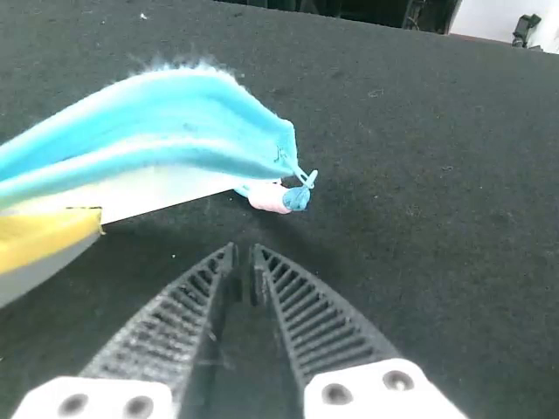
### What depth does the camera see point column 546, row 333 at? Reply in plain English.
Point column 546, row 333 sits 20.3 cm from the camera.

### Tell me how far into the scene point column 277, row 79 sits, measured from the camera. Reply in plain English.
In this image, the depth of point column 277, row 79 is roughly 32.8 cm.

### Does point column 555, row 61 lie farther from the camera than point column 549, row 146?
yes

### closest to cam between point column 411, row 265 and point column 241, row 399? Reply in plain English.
Looking at point column 411, row 265 and point column 241, row 399, the camera sits closer to point column 241, row 399.

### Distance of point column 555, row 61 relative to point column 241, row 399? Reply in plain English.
The distance of point column 241, row 399 from point column 555, row 61 is about 37.3 cm.

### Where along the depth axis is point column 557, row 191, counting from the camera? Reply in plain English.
Relative to the camera, point column 557, row 191 sits at a depth of 25.7 cm.

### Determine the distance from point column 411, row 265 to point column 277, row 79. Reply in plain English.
The Euclidean distance from point column 411, row 265 to point column 277, row 79 measures 18.8 cm.

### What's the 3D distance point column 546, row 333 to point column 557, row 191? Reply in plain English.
The 3D distance between point column 546, row 333 and point column 557, row 191 comes to 10.2 cm.

